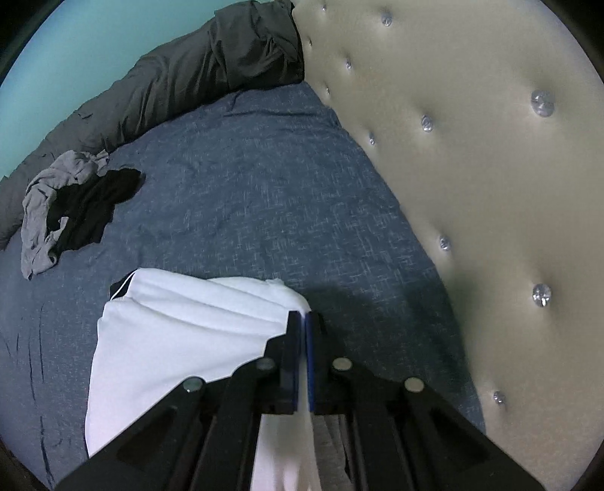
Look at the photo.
Question: Quick check: how far is point (124, 227) from point (488, 273)? (in mm) Answer in a sentence.
Answer: Going straight from point (124, 227) to point (488, 273) covers 595 millimetres.

Question: State how much farther from the camera point (247, 90) is than point (241, 234). (in mm) Answer in a sentence.
Answer: In this image, point (247, 90) is behind point (241, 234) by roughly 170 millimetres.

Question: Tell me the distance between the camera and point (124, 227). (in mm) Answer in a sentence.
Answer: Point (124, 227) has a depth from the camera of 383 millimetres.

